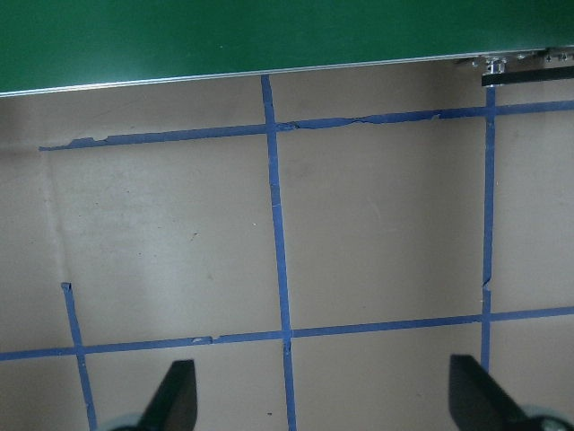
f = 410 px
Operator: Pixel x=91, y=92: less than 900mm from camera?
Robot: Yes.
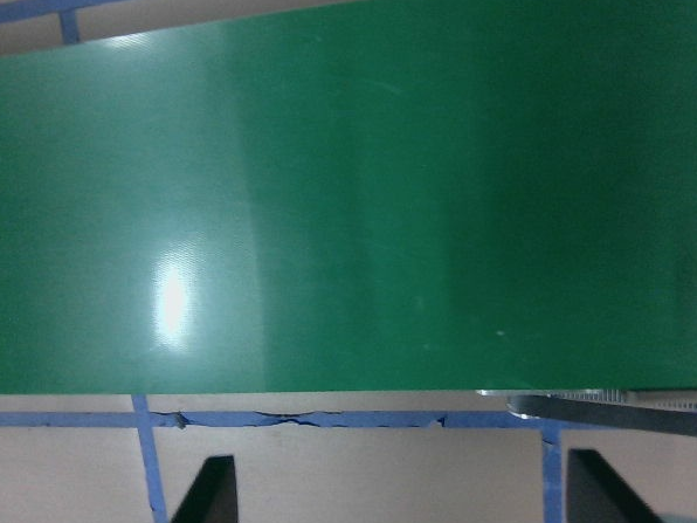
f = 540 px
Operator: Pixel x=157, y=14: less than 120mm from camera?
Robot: No.
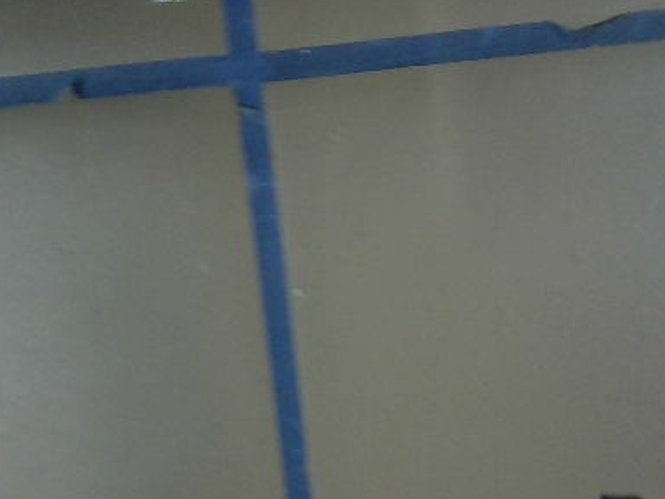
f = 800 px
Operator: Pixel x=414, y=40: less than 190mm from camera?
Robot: No.
